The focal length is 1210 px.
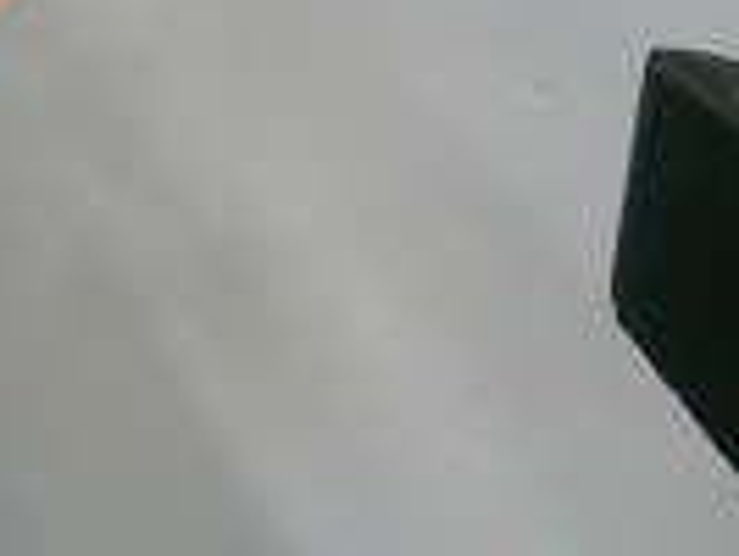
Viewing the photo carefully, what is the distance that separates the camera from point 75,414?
23.7cm

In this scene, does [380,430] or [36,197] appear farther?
[36,197]

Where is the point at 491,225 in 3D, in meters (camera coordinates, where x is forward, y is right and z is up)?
(0.254, 0.024, 0.011)

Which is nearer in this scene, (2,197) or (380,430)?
(380,430)

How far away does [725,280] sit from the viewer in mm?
99

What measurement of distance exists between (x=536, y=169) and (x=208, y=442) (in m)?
0.09

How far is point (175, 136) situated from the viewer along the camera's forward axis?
267mm

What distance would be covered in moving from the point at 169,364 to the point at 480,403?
0.198ft

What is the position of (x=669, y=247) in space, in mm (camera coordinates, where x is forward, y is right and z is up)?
(106, 24, 3)

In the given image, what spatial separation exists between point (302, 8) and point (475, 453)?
0.370 ft

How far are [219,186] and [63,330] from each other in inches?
1.80

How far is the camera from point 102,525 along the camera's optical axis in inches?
8.90

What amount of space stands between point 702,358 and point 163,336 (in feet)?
0.51

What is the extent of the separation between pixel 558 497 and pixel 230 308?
71mm

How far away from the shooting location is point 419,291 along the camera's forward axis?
247mm

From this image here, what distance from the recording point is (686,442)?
232 mm

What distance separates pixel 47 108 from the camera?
0.27 metres

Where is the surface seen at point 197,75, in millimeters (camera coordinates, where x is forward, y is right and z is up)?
(275, -40, 47)

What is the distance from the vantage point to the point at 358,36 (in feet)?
0.91

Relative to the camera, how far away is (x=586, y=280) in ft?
0.81
